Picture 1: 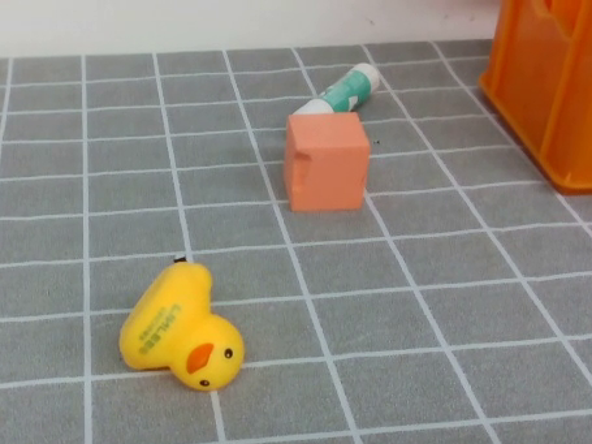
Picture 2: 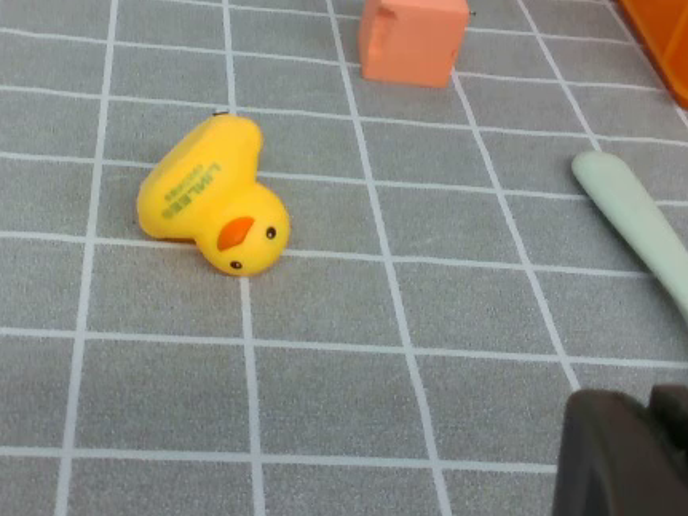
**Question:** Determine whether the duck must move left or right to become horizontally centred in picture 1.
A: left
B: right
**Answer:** B

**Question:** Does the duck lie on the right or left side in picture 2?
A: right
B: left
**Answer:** B

